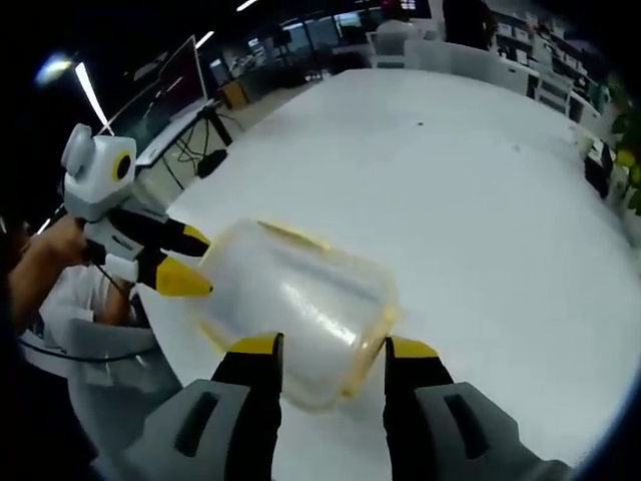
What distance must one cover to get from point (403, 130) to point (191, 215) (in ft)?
1.490

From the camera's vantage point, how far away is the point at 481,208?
214 mm

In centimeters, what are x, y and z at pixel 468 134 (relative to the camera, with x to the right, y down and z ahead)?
(26.4, -20.5, 30.0)

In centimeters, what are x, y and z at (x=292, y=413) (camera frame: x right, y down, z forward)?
(-3.4, 16.1, 15.1)

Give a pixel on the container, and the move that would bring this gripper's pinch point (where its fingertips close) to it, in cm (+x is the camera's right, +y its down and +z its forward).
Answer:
(295, 311), offset (-4.3, 1.0, 6.6)

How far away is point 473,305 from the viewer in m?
0.163

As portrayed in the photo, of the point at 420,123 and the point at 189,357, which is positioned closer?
the point at 189,357

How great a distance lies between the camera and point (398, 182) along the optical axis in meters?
0.270

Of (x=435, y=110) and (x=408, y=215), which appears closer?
(x=408, y=215)

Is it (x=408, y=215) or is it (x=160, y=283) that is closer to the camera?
(x=160, y=283)

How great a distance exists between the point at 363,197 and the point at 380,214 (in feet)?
0.122

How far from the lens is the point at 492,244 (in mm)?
187

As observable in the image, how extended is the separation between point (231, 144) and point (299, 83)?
4411 millimetres

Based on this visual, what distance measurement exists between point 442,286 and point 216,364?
26.1cm

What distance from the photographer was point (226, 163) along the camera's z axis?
45.8 cm

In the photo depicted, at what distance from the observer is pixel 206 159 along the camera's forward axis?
458 mm

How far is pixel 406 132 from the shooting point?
1.109 ft

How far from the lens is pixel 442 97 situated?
16.32 inches
